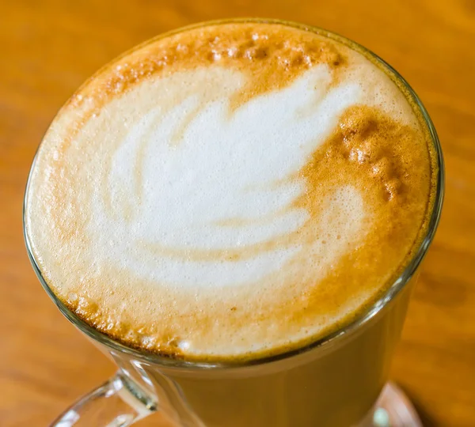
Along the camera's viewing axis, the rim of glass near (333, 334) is 169 mm out.
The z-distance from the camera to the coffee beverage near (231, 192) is 185 mm.
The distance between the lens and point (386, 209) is 180 mm.
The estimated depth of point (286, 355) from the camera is 168 mm.
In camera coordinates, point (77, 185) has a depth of 192 mm.
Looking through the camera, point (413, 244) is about 176 mm away.
